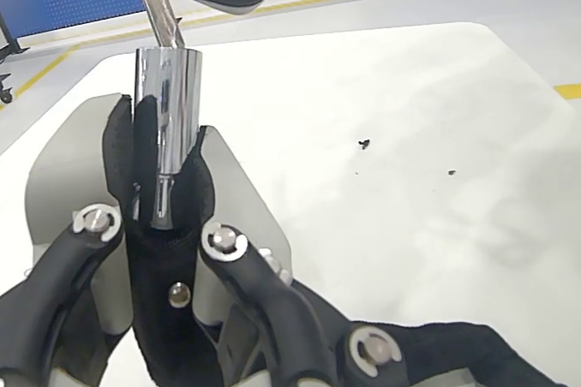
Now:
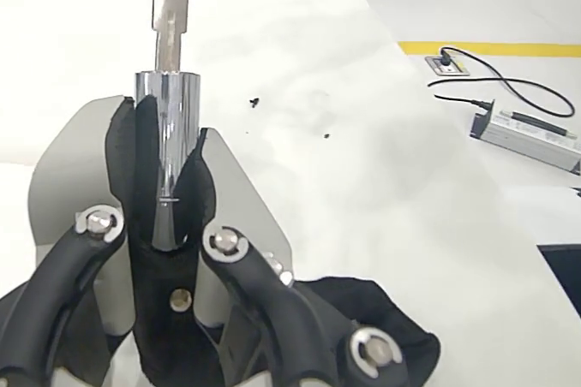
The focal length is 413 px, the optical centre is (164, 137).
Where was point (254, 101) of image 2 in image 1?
[364, 143]
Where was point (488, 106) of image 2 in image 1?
out of view
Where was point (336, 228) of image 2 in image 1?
[465, 271]
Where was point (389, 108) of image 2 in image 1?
[531, 141]
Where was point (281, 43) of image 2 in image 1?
[395, 86]
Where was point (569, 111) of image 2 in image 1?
out of view
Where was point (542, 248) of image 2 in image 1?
out of view
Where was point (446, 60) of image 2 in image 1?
out of view
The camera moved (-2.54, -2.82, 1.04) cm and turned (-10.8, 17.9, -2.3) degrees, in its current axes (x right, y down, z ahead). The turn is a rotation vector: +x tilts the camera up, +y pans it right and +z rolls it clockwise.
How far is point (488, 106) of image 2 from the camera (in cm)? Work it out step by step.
Same point in image 1: out of view, so can't triangulate
Depth by eye: about 125.3 cm
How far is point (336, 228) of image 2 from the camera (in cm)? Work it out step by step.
Same point in image 1: (465, 271)
Lens distortion: too large to triangulate
Depth by eye: about 28.7 cm
